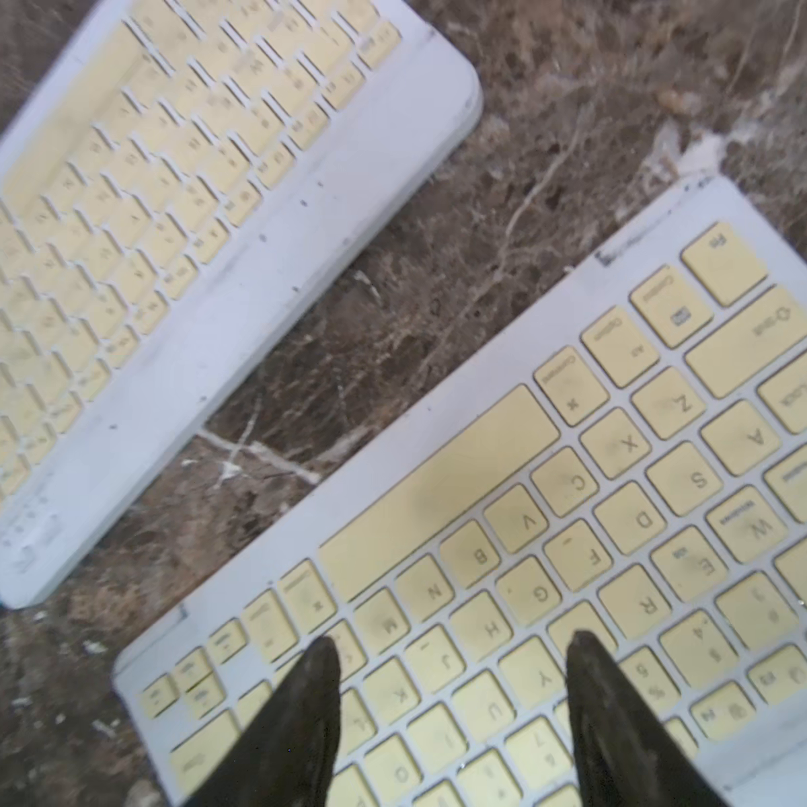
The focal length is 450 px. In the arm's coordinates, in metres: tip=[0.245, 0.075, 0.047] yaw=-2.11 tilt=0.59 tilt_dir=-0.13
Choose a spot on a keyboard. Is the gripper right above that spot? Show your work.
Keyboard: pixel (680, 475)
Spot straight below the gripper: (486, 599)
Offset right in the picture ≈ 0.052 m
Offset up in the picture ≈ 0.034 m
Picture right, in the arm's axes = (cos(yaw), sin(yaw)) = (cos(-2.11), sin(-2.11)) = (-0.513, -0.858)
Picture up, in the arm's axes = (-sin(yaw), cos(yaw)) = (0.858, -0.513)
Move = offset right × picture right + offset up × picture up = 0.052 × (-0.513, -0.858) + 0.034 × (0.858, -0.513) = (0.002, -0.062) m
Target = tip + move = (0.245, 0.075) + (0.002, -0.062) = (0.247, 0.013) m
Length of the move = √(0.002² + (-0.062)²) = 0.062 m
Lined up (within 0.02 m)? 0.062 ≥ 0.02, so no
